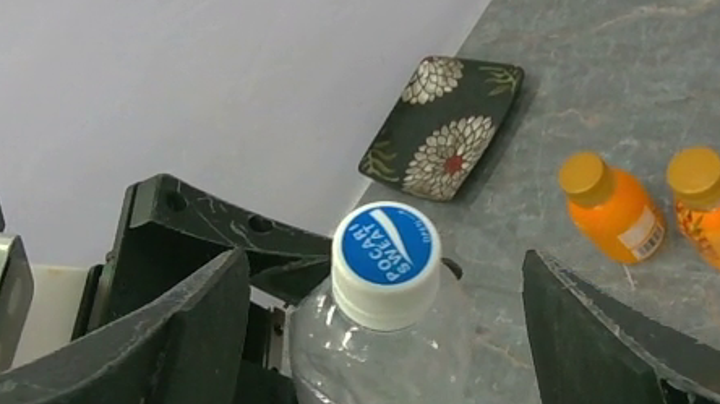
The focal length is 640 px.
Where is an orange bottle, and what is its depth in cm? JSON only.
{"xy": [612, 208], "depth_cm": 50.9}
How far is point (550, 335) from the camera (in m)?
0.121
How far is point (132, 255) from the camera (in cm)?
21.9
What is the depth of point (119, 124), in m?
0.718
